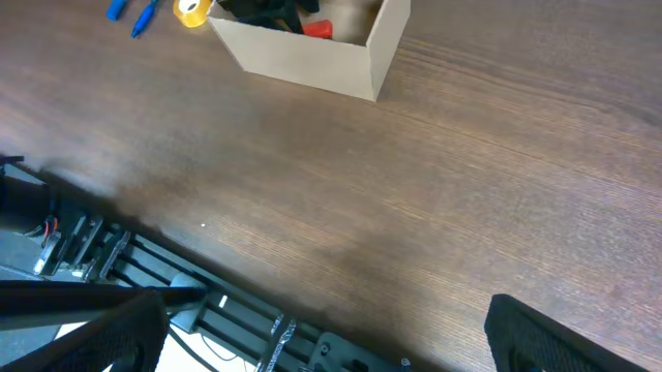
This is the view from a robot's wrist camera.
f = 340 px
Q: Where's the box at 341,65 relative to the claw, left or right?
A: right
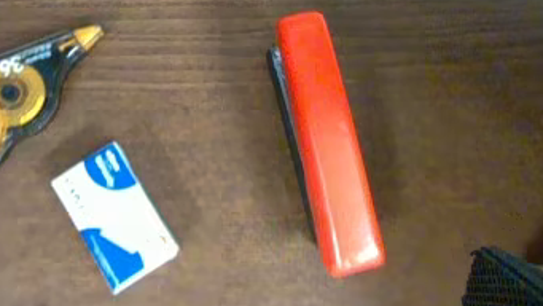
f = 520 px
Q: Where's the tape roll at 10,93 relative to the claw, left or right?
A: left
